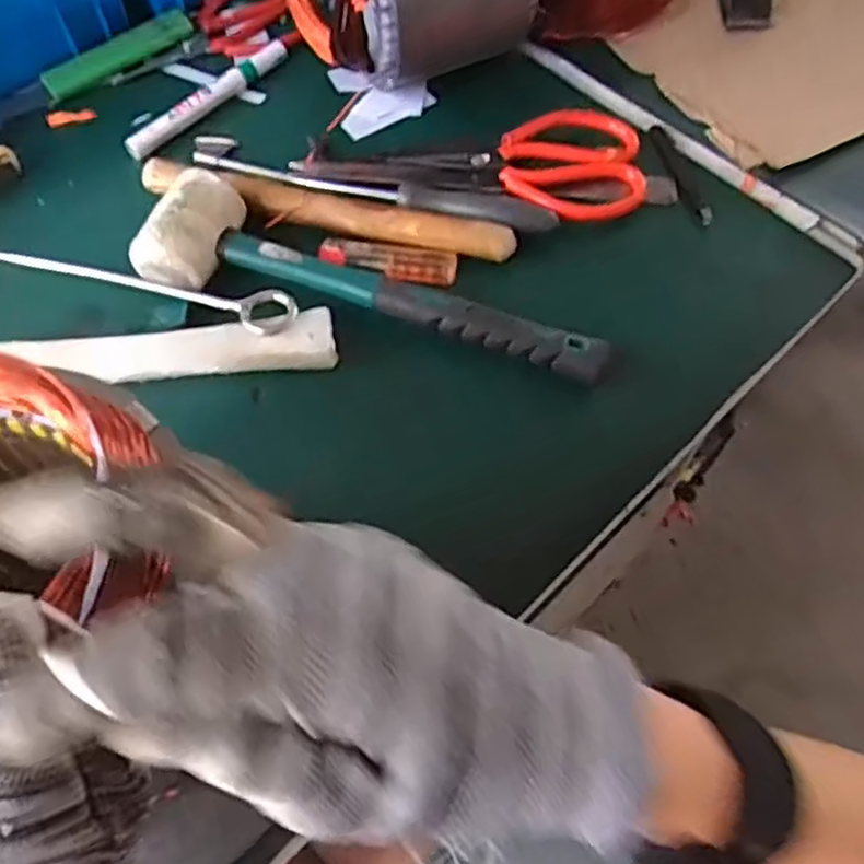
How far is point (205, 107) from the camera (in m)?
0.56
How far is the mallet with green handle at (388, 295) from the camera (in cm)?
46.7
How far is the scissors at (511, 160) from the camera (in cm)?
52.8
